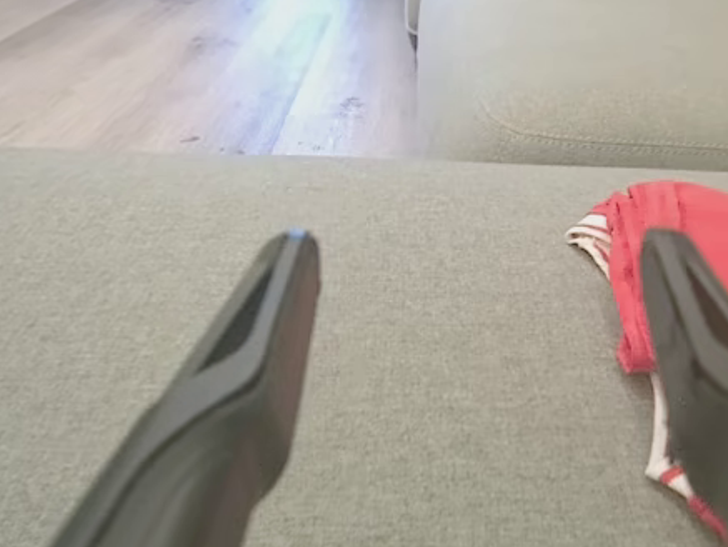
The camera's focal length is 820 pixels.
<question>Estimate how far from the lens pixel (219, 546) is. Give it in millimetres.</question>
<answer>About 75 mm.</answer>
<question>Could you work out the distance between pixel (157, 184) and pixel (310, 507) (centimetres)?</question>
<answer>About 24.2 cm.</answer>
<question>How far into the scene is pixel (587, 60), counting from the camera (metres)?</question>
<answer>About 0.739 m.</answer>
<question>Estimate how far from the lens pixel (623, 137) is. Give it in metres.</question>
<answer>About 0.639 m.</answer>
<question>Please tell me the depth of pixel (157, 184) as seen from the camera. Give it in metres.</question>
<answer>About 0.434 m.</answer>
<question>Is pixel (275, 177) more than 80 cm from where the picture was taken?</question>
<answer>No.</answer>
